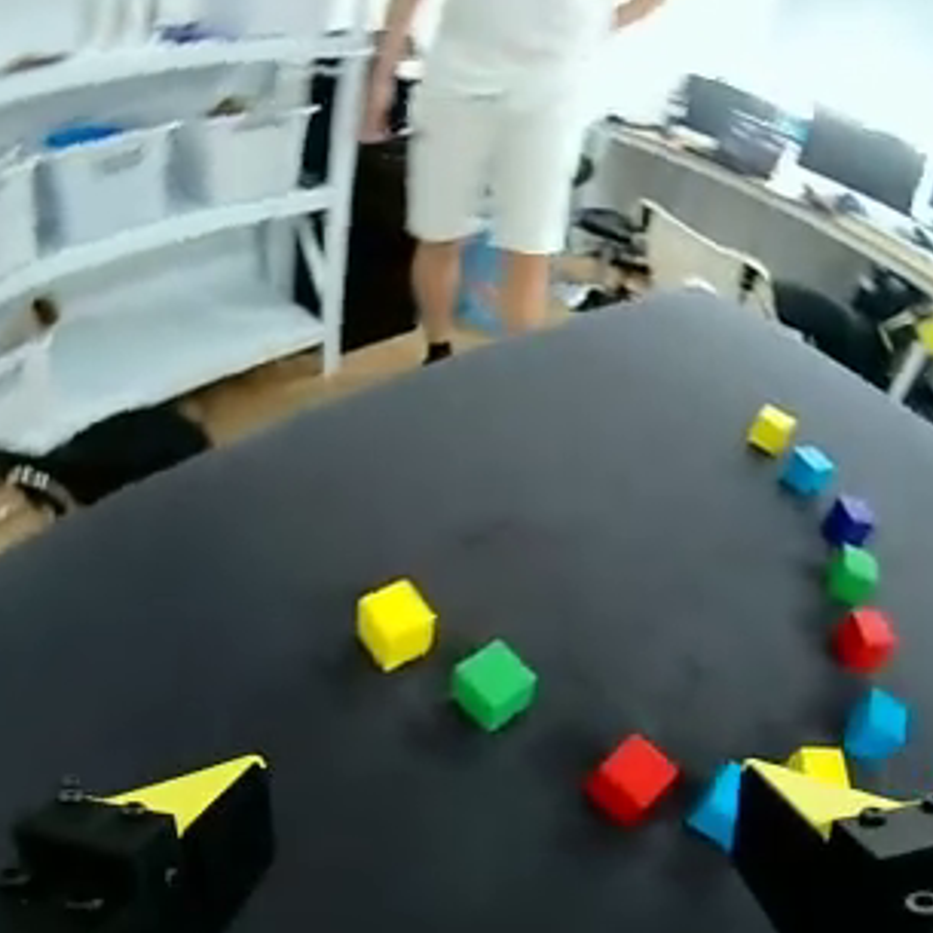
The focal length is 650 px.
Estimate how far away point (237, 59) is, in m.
1.038
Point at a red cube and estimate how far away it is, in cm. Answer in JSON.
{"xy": [637, 772], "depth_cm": 29.5}
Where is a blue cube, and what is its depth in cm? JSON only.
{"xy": [876, 735], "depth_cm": 33.4}
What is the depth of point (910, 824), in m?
0.066
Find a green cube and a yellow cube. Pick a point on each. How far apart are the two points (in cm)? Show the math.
Green cube: pixel (494, 686), depth ≈ 31.9 cm
Yellow cube: pixel (393, 619), depth ≈ 33.5 cm
Difference in the image plane ≈ 6.2 cm
Depth difference = 33.5 − 31.9 = 1.6 cm
Total distance = √(difference in the image plane² + depth difference²) = √(6.2² + 1.6²) = 6.4 cm
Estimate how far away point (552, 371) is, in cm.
61.1
